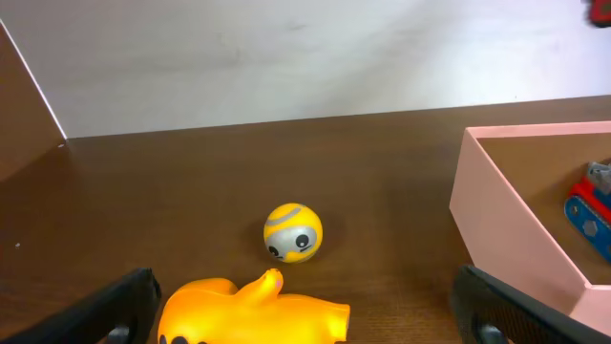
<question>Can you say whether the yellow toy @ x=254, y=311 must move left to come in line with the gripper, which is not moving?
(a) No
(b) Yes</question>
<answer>(a)</answer>
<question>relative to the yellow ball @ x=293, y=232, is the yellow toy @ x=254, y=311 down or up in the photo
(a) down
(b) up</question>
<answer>(a)</answer>
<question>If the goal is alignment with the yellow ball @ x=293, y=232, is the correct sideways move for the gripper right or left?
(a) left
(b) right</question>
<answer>(a)</answer>
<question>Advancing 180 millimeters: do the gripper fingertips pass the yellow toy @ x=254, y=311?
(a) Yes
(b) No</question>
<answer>(a)</answer>
